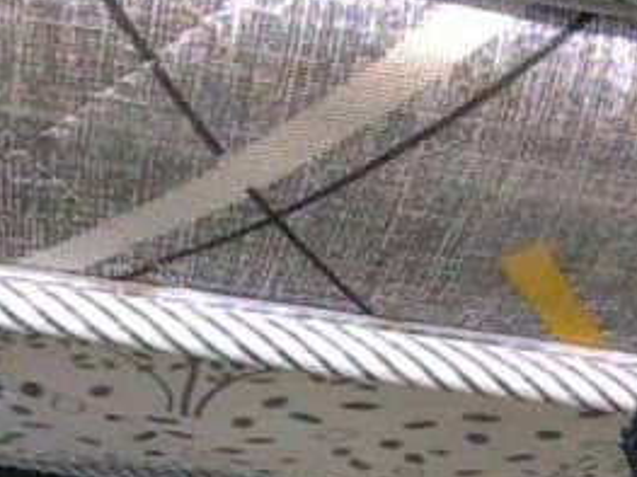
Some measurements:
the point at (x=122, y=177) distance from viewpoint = 0.150 metres
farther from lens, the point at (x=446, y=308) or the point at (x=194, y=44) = The point at (x=446, y=308)
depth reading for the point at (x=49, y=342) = 0.173 metres
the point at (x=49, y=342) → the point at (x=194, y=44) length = 0.066 metres
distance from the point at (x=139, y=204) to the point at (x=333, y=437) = 0.087 metres
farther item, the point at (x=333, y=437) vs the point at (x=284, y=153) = The point at (x=333, y=437)
